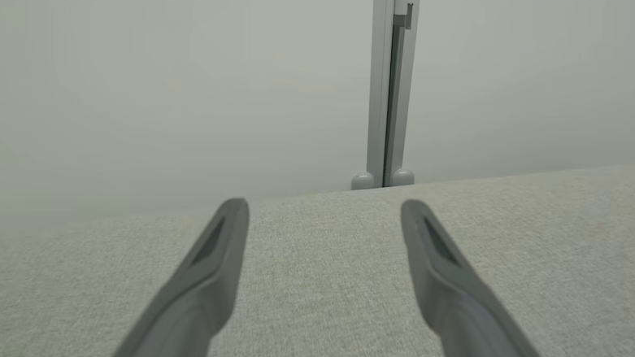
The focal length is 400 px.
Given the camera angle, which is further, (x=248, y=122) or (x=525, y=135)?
(x=525, y=135)

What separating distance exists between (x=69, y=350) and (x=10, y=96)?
18.98 inches

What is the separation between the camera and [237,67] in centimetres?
56.3

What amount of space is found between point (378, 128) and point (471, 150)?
0.586 feet

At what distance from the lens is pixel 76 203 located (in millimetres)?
622

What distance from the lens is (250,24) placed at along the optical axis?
54.1cm

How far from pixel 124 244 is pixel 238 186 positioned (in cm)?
34.4

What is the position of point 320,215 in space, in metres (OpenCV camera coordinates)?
(0.003, 0.031, 0.325)

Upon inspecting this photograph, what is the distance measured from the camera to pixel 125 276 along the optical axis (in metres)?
0.262

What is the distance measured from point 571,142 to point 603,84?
109 mm

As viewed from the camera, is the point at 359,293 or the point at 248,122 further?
the point at 248,122

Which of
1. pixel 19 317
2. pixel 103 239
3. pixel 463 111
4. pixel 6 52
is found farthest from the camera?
pixel 463 111

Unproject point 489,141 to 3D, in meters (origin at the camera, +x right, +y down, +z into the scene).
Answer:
(0.297, -0.063, 0.675)

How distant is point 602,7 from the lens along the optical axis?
1.948ft

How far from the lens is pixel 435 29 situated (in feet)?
1.904

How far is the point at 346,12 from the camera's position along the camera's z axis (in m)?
0.550

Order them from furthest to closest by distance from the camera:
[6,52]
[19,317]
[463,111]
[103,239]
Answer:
[463,111], [6,52], [103,239], [19,317]

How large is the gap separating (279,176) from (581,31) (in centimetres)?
53.4

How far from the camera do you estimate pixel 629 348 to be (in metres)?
0.187

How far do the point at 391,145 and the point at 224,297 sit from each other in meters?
0.602

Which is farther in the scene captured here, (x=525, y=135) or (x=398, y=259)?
(x=525, y=135)

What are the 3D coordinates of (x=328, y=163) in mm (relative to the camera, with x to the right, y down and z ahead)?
(20, -24, 648)

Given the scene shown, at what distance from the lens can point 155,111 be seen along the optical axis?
57.5 cm
